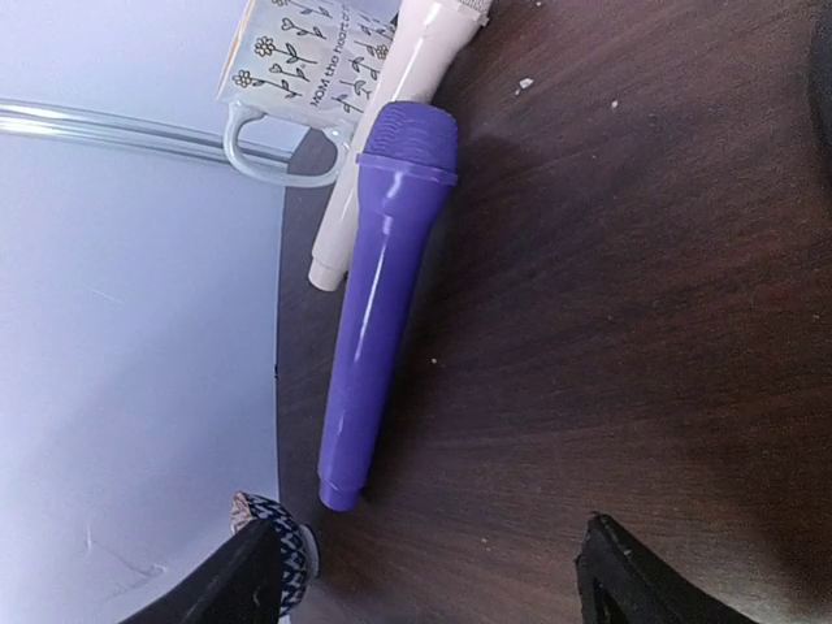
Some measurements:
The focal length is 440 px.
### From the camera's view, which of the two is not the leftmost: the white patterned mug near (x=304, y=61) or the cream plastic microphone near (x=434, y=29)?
the cream plastic microphone

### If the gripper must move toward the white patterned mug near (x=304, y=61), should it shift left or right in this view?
left

